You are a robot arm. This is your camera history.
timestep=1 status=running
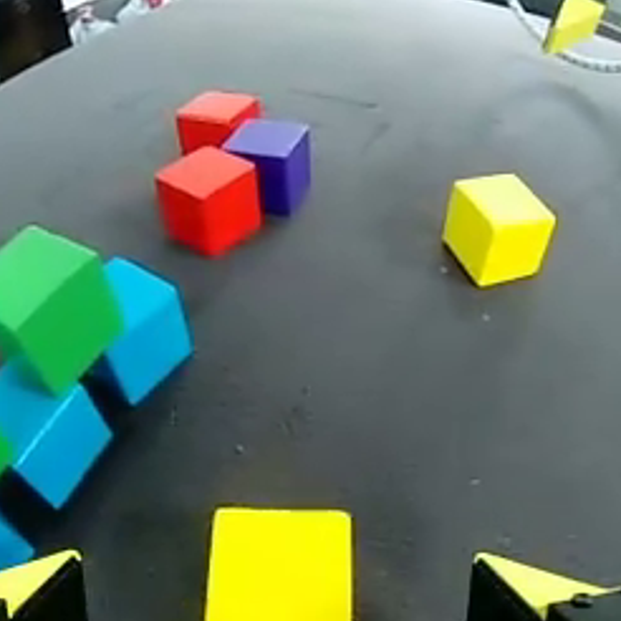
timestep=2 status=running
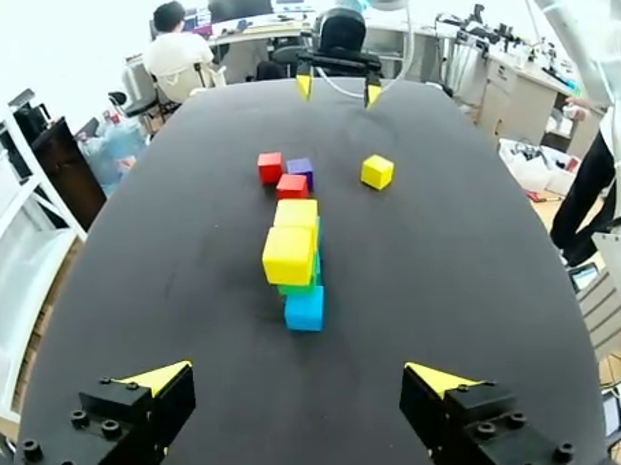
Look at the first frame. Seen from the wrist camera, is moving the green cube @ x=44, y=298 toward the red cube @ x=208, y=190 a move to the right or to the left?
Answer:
Right.
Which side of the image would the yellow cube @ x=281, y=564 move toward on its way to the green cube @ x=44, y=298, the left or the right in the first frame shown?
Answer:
Left.
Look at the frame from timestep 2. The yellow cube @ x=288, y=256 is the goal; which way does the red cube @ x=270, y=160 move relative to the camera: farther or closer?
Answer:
Closer.
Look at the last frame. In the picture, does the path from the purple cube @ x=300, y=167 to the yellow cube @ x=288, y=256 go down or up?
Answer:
Down.
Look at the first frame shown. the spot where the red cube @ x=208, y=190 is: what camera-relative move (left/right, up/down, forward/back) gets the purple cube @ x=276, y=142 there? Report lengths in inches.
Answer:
1.0 inches left, 1.1 inches down and 0.7 inches back.
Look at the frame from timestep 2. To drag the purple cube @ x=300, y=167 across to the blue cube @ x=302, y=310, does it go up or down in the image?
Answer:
Down.
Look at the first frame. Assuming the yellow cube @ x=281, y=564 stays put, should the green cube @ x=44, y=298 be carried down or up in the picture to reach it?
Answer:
Down.
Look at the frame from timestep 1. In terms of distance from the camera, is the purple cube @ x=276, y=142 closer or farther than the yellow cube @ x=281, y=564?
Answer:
Farther.
